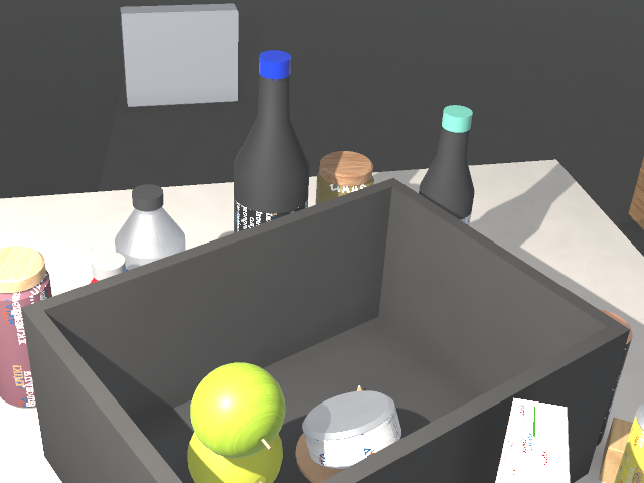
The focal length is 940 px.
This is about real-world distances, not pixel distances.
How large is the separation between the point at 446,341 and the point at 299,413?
6.68 inches

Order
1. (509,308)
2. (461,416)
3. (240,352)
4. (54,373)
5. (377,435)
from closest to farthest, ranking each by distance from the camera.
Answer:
(461,416), (54,373), (377,435), (509,308), (240,352)

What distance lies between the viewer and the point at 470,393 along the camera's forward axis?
954 millimetres

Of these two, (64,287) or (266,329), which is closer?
(266,329)

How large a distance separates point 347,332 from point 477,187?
1.263 feet

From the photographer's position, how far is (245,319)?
3.014ft

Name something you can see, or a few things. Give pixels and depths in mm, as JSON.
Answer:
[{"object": "can", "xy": [350, 428], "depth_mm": 805}]

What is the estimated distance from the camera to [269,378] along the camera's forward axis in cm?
74.4

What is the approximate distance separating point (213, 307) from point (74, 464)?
0.627 feet

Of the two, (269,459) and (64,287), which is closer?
(269,459)

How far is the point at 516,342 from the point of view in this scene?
88.0cm

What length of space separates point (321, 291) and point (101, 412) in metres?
0.343

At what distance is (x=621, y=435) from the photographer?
2.814 feet

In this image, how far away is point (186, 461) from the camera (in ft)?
2.817

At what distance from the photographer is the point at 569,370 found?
29.42 inches

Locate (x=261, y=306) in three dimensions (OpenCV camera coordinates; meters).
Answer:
(-0.060, 0.064, 0.924)

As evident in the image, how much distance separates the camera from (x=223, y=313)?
89.6 centimetres

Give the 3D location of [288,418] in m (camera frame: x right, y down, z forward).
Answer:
(-0.033, 0.171, 0.912)
